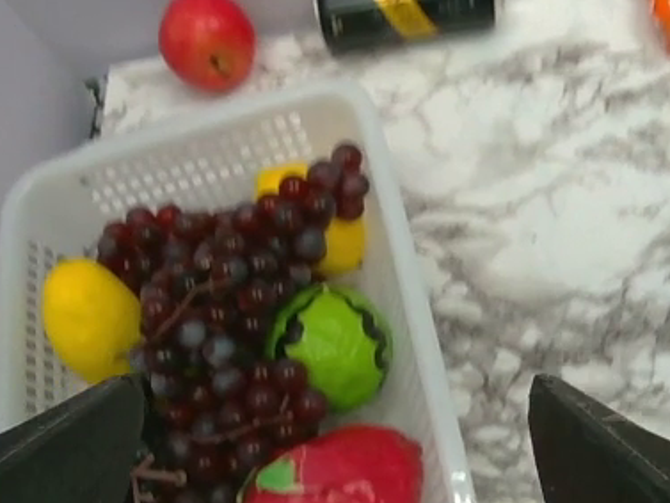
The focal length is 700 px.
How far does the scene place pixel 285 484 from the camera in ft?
1.185

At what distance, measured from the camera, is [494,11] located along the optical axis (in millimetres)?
554

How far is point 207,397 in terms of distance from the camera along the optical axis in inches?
15.82

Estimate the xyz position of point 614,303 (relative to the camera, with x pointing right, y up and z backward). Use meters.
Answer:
(0.188, -0.035, -0.460)

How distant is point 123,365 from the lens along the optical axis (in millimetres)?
444

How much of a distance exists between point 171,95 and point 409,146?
232 mm

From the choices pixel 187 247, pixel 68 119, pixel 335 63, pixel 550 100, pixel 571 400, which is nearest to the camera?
pixel 571 400

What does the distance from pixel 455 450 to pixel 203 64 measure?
0.386 m

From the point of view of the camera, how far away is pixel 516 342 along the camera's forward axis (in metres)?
0.466

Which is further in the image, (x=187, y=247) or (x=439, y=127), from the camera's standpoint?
(x=439, y=127)

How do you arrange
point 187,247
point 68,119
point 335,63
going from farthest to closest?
point 68,119 → point 335,63 → point 187,247

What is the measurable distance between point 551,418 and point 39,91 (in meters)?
0.606

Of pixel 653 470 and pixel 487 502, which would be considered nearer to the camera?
pixel 653 470

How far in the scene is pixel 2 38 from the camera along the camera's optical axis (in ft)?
1.929

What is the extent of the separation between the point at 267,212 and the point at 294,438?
0.136 metres

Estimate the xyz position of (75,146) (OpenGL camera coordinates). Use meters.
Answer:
(-0.241, 0.097, -0.664)

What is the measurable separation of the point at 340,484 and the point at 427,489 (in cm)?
5.5

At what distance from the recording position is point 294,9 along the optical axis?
62.0 centimetres

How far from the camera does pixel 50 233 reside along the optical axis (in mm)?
495

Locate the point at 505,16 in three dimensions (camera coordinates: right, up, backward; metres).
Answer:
(0.142, 0.194, -0.588)

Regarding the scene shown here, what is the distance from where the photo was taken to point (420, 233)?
51.9 centimetres

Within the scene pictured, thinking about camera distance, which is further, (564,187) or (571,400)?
(564,187)

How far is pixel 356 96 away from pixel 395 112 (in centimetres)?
12.4
